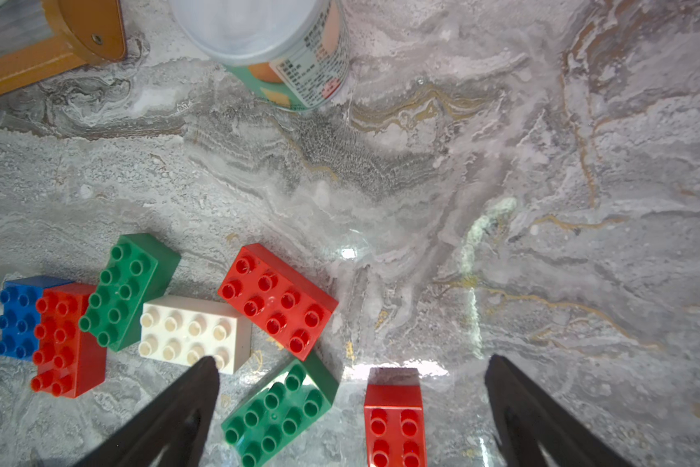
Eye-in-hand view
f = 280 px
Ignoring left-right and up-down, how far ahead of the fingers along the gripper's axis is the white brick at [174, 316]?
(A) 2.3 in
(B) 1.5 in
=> A
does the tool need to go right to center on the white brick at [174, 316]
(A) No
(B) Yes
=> A
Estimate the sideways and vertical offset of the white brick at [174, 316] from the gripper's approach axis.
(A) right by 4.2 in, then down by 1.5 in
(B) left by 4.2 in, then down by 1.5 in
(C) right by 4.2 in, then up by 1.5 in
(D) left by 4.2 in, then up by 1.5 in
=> B
